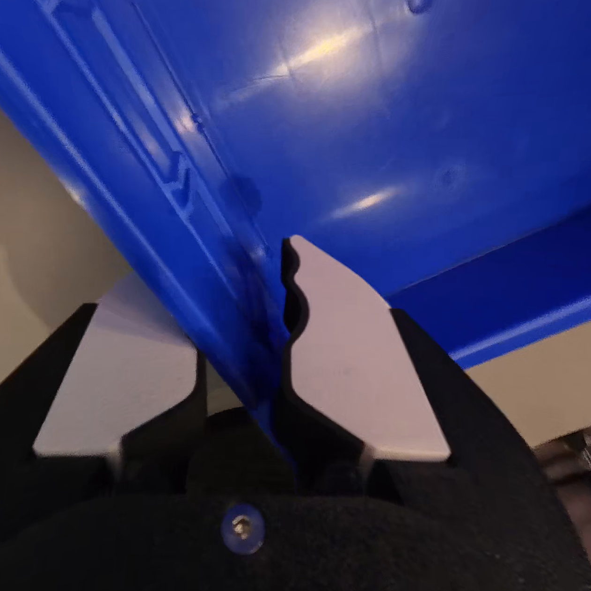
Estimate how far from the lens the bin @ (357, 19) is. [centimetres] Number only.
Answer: 13.5
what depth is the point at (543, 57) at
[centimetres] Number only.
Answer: 16.3
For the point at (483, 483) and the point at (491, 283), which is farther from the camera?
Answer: point at (491, 283)
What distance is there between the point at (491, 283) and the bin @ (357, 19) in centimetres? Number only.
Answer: 14.2
